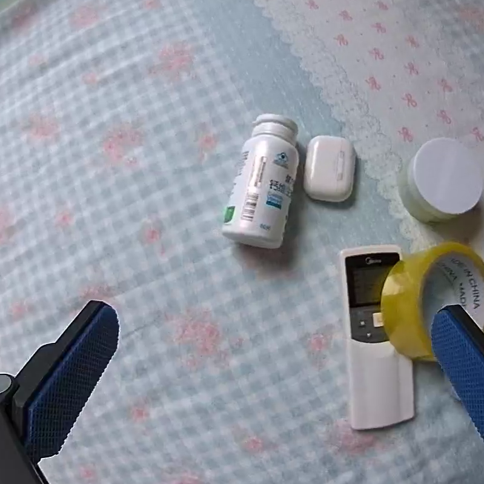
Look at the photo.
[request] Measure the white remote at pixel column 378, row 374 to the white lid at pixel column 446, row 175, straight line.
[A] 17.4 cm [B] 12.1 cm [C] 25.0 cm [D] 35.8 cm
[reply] A
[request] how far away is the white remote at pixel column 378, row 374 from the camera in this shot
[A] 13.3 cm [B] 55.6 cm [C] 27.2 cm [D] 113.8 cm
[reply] C
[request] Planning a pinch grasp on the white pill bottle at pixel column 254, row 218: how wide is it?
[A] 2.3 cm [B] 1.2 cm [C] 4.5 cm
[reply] C
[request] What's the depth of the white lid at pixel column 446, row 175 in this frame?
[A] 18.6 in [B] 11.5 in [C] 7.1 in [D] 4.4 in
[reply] B
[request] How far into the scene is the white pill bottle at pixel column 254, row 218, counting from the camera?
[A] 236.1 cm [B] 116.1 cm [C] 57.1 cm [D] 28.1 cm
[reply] D
